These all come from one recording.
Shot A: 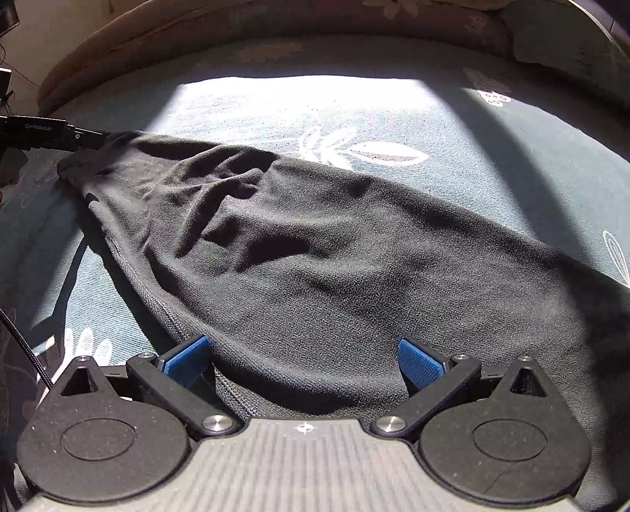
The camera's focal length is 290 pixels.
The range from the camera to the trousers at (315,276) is 0.157 m.
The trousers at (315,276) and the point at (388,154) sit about 0.113 m from each other.
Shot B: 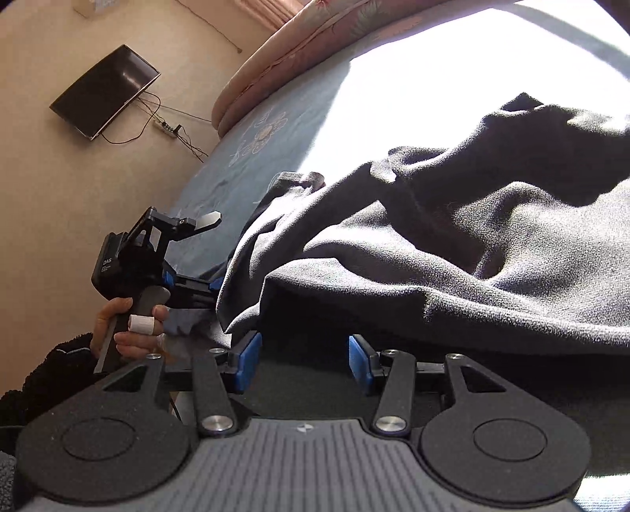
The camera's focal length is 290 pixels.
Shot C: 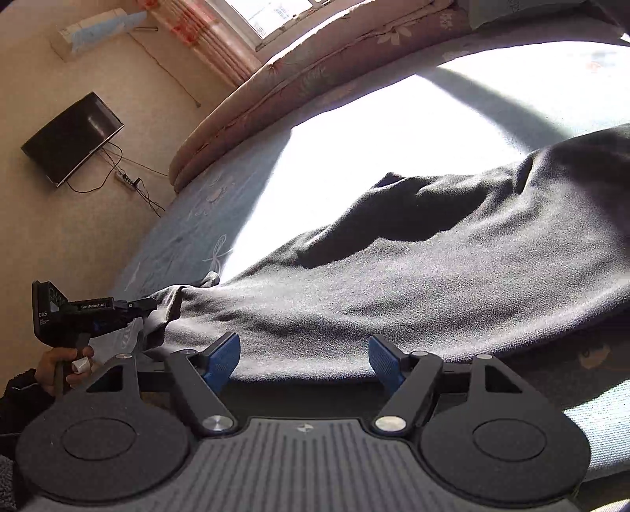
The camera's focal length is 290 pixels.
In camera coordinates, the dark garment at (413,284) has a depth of 0.202 m.
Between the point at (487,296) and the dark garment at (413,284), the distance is 0.056 m.
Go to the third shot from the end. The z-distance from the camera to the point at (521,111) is 0.228 m.
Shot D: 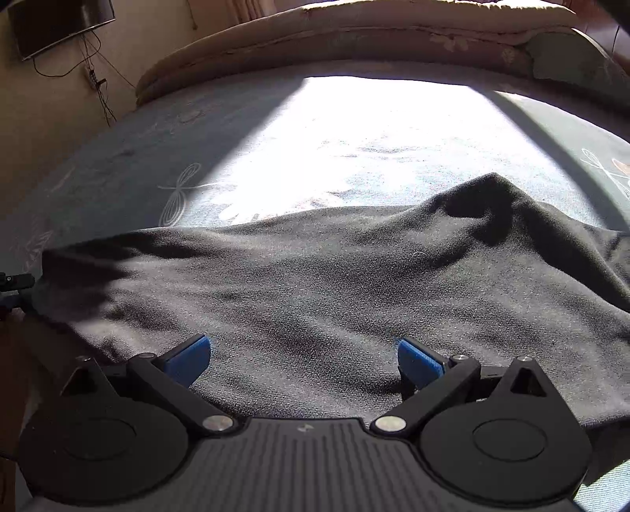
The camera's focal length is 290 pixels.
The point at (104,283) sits 0.235 m from the camera.
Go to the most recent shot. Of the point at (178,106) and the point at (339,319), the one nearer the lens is the point at (339,319).
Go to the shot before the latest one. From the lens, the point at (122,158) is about 1.593 m away.
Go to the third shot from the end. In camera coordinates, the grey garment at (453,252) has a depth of 0.154 m.
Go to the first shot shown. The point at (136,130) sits 0.292 m from the camera.
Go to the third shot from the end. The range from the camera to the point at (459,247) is 0.151 m.
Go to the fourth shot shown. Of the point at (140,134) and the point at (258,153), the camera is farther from the point at (140,134).
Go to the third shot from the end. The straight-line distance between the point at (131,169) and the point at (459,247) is 1.747 m.
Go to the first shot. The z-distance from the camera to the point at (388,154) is 0.197 m.
